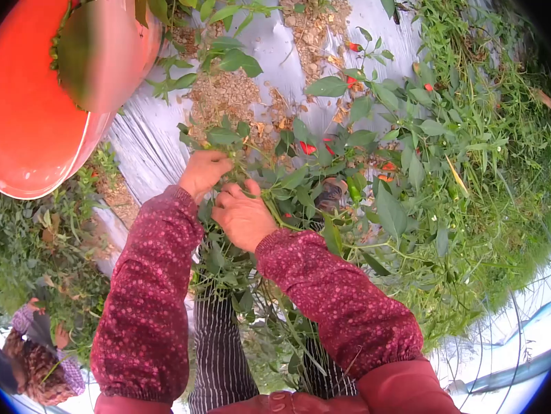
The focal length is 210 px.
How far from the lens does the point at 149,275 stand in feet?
0.664

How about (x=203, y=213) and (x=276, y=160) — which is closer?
(x=203, y=213)

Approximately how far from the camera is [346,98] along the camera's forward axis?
1.412 ft

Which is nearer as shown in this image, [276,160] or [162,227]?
[162,227]

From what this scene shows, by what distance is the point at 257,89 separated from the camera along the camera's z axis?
0.437 meters

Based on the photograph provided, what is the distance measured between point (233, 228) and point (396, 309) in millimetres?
263

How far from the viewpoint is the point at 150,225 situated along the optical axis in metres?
0.240

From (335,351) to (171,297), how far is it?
0.700ft

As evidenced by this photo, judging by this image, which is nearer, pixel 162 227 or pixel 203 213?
pixel 162 227

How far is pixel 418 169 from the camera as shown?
256 millimetres

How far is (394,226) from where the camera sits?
0.837 feet

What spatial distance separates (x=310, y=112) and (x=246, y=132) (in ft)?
0.530

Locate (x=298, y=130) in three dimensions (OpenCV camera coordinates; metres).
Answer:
(0.044, -0.146, 0.388)

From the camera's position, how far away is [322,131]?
482mm

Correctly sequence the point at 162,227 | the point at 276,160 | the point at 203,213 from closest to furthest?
the point at 162,227 < the point at 203,213 < the point at 276,160

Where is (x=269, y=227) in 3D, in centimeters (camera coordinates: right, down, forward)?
(-1.0, 3.3, 34.0)

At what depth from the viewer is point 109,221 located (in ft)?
2.196

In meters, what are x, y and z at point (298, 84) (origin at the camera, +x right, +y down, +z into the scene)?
(0.055, -0.275, 0.420)

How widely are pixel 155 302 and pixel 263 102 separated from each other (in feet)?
1.487

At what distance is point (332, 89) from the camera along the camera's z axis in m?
0.331

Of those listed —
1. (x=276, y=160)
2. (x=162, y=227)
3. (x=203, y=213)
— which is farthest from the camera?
(x=276, y=160)

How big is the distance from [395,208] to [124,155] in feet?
2.156

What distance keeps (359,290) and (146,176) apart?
0.583 meters
